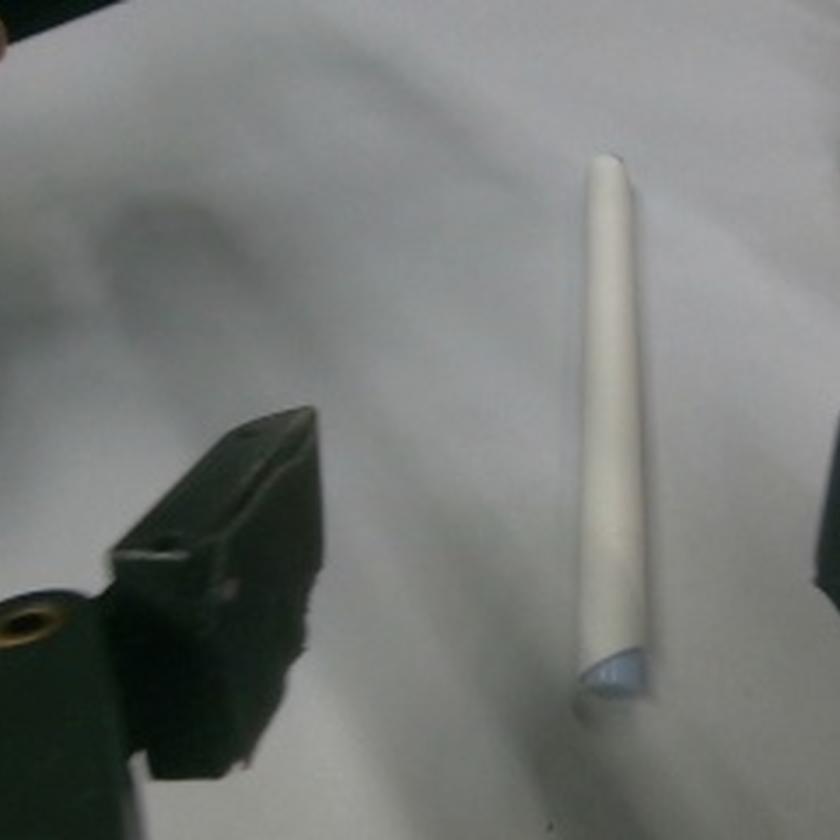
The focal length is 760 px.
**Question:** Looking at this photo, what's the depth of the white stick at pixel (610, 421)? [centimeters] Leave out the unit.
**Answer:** 16.3

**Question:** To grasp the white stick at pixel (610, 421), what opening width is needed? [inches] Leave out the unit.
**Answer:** 0.5

